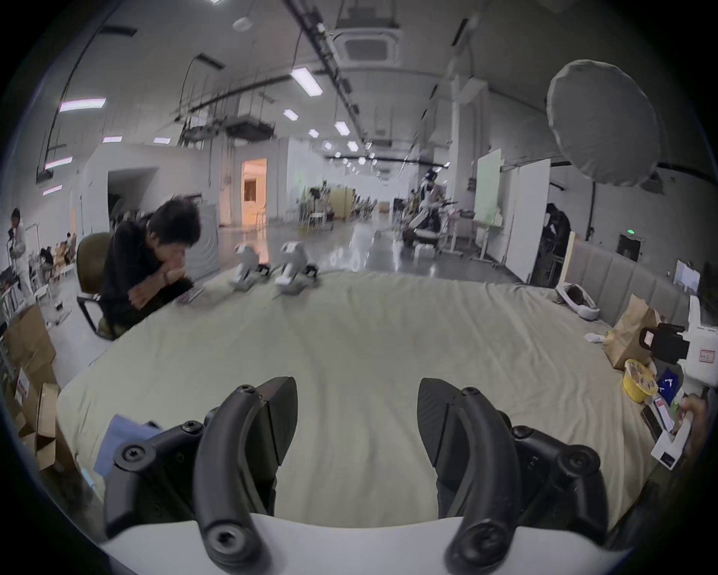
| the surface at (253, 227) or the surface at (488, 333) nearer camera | The surface at (488, 333). |
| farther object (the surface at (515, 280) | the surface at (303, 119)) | The surface at (303, 119). |
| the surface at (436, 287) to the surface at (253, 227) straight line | 6.18 metres. |
